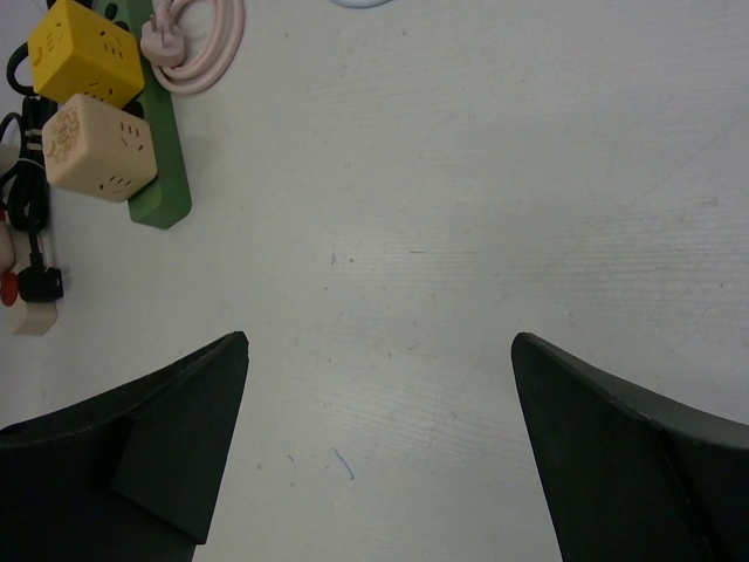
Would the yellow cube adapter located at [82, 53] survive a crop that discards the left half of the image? no
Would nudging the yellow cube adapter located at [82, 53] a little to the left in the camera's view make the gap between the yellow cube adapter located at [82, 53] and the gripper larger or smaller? larger
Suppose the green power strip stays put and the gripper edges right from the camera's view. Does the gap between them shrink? no
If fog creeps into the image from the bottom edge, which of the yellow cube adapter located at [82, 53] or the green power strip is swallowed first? the green power strip
